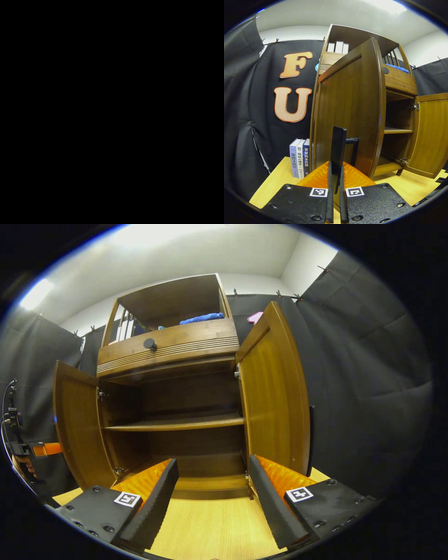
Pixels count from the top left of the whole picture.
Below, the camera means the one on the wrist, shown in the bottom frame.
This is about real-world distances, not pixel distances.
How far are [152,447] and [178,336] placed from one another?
2.520 feet

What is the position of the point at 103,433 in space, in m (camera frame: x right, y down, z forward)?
(-0.473, 0.186, 0.427)

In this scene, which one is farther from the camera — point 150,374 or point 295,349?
point 150,374

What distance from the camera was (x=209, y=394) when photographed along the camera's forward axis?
83.6cm

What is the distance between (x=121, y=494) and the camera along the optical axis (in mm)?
54

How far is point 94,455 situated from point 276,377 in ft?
2.090

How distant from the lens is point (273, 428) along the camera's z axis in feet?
0.850

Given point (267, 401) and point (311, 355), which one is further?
point (311, 355)

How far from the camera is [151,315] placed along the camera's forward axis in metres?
0.791

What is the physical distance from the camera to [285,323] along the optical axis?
176mm

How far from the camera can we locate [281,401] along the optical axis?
0.223 metres

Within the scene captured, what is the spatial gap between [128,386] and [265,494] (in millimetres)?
812

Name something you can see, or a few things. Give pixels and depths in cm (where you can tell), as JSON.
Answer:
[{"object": "black knob", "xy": [150, 344], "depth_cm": 42.2}, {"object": "blue cloth", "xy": [200, 319], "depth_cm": 51.4}, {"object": "table", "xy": [212, 527]}, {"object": "brown shoe cabinet", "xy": [170, 349], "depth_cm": 46.4}]

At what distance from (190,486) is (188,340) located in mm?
654

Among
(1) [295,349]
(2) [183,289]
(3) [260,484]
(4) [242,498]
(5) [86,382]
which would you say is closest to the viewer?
(3) [260,484]

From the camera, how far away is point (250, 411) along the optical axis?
0.413 m

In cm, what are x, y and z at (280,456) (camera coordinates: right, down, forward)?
(10.2, 12.7, 22.7)

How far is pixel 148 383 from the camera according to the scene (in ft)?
2.686
